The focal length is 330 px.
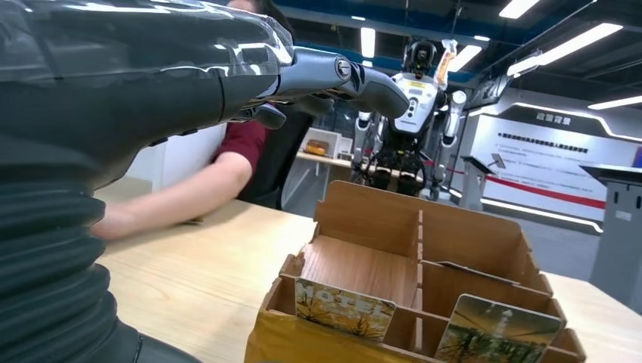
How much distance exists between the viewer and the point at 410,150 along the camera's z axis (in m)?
2.06

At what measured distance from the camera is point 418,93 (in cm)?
195.4
